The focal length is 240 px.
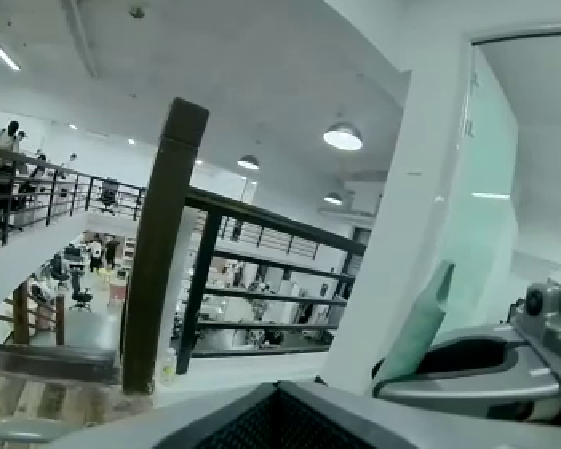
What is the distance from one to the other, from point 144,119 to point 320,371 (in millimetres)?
6343

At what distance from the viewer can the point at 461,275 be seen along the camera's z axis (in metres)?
1.237

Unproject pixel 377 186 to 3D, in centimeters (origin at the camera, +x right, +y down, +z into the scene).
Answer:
(253.5, -104.4, 617.1)

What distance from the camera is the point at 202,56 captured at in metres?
3.740

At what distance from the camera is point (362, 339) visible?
3.960ft

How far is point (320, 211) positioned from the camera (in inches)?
277.67

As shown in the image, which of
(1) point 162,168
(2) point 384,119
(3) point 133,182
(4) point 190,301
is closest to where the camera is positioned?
(1) point 162,168

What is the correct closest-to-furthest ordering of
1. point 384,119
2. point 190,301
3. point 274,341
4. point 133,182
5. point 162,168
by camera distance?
point 162,168, point 190,301, point 384,119, point 274,341, point 133,182

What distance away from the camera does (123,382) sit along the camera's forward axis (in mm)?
816

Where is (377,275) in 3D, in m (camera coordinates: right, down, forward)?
(0.537, 0.269, 1.255)

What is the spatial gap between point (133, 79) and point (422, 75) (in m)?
5.806

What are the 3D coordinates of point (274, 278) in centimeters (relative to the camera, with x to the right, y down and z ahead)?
(-20.7, 181.0, 790.7)

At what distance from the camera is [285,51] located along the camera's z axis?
3.289m

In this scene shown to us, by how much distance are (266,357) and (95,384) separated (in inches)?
38.23

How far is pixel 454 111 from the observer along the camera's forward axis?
111.1 centimetres

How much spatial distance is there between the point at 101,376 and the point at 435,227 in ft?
5.902

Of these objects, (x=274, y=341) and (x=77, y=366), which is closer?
(x=77, y=366)

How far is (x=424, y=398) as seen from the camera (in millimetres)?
97

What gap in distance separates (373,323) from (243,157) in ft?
17.696

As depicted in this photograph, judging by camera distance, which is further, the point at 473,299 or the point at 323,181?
the point at 323,181

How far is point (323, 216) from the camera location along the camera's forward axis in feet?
23.183

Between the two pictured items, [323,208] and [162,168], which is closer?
[162,168]

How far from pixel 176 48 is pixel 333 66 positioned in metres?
2.612
